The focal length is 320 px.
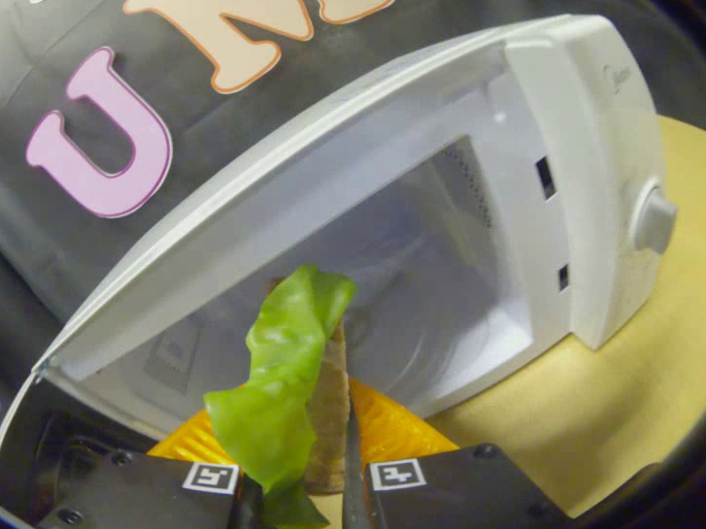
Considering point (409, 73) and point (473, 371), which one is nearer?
point (409, 73)

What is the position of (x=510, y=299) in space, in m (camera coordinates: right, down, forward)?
(0.113, 0.029, 0.199)

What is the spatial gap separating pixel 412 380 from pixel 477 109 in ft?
0.68

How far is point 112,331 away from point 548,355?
30.7 cm

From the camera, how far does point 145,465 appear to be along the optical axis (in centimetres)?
5.2

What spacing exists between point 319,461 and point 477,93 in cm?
15.5

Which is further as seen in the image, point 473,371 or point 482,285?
point 482,285

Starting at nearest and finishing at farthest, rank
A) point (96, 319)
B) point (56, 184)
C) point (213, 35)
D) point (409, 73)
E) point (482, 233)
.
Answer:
point (409, 73), point (96, 319), point (482, 233), point (213, 35), point (56, 184)

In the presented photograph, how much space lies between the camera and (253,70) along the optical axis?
34.7 cm

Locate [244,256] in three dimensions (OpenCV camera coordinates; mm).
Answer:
(-39, -3, 107)

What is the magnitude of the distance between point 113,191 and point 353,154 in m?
0.52

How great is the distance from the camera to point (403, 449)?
8.1 centimetres

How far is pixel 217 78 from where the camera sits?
1.116 ft

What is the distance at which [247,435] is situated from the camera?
0.07 metres

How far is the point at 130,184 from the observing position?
0.40 m

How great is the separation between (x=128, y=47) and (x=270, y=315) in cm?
52.7

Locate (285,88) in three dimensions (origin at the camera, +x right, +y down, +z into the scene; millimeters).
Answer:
(-86, -289, 375)

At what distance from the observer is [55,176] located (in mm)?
346

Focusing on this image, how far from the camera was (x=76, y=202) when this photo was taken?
387 millimetres

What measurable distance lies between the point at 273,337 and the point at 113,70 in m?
0.53

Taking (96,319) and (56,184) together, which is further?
(56,184)

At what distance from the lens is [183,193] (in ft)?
1.42

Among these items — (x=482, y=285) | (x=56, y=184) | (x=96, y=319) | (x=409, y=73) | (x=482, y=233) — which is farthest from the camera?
(x=56, y=184)
